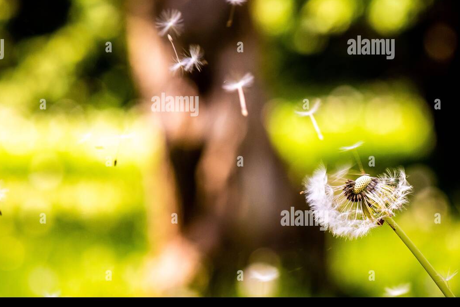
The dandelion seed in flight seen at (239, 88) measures 1.2cm across.
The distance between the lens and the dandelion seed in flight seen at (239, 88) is 26.7cm.
